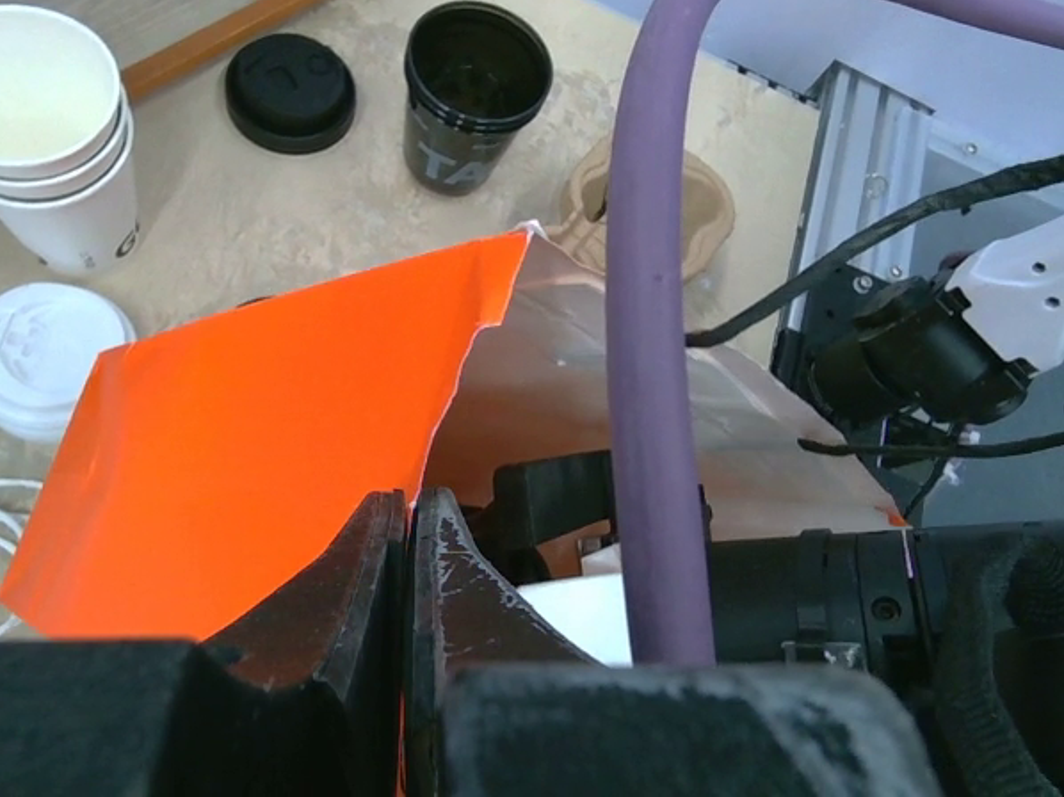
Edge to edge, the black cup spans 0.082 m.
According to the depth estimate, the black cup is 0.481 m from the camera.
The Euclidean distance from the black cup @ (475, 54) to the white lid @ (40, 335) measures 0.309 m.
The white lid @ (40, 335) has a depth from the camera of 0.421 m.
